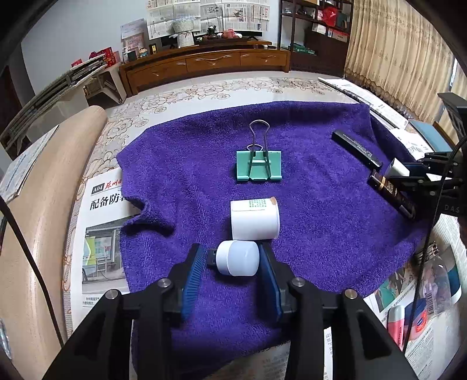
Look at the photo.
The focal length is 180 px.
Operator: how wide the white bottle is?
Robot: about 3.1 cm
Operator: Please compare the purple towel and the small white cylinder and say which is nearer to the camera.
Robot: the small white cylinder
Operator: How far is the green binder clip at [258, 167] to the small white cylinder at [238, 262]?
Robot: about 8.9 cm
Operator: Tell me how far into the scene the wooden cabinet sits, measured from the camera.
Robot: about 139.9 cm
